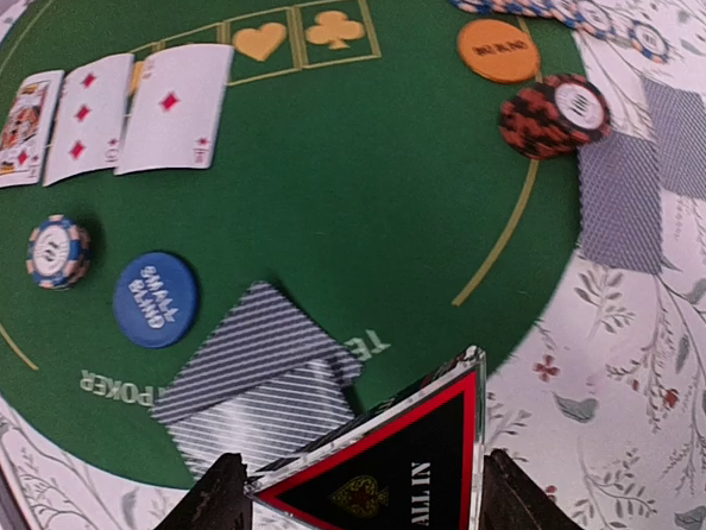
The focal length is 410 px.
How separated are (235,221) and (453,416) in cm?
14.5

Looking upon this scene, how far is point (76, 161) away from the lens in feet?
0.654

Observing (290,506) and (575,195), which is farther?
(575,195)

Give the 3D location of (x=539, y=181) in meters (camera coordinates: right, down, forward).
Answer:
(0.096, -0.044, 0.192)

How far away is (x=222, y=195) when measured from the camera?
7.69 inches

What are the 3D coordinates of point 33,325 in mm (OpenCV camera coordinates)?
(-188, 35, 186)

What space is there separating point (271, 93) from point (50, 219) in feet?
0.468

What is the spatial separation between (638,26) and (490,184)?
19.9 centimetres

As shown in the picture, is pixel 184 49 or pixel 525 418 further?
pixel 184 49

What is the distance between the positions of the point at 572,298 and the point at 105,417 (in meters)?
0.249

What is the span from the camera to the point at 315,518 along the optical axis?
84 mm

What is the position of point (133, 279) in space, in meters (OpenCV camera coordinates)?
(-0.111, 0.007, 0.186)

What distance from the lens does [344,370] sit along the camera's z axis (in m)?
0.177

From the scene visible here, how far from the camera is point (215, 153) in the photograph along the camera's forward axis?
0.656 feet

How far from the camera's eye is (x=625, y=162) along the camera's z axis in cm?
19.5

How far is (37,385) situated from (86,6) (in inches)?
11.26

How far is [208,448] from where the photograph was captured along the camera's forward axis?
0.167m

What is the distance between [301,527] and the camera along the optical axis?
0.167m

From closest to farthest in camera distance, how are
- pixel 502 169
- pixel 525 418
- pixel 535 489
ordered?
1. pixel 535 489
2. pixel 525 418
3. pixel 502 169

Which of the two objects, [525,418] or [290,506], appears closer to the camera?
[290,506]

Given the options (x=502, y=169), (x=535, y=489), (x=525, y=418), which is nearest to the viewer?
(x=535, y=489)

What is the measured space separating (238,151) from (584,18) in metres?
0.240

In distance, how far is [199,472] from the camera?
0.546ft
